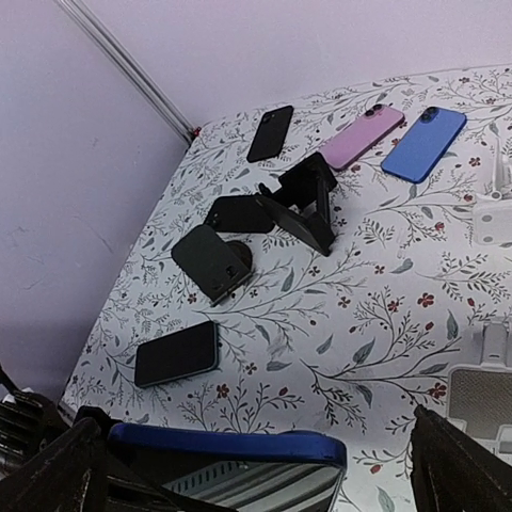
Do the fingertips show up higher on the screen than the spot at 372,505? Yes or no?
yes

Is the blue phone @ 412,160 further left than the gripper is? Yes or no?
no

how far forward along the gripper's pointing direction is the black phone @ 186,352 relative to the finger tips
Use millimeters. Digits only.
308

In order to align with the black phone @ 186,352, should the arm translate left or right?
left

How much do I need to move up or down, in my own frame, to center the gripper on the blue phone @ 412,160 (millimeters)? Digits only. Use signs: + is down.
-12

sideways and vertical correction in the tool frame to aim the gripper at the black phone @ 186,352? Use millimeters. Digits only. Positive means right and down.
-89, 233

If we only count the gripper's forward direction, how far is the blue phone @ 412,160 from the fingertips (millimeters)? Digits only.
391

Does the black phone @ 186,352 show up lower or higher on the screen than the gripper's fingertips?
higher

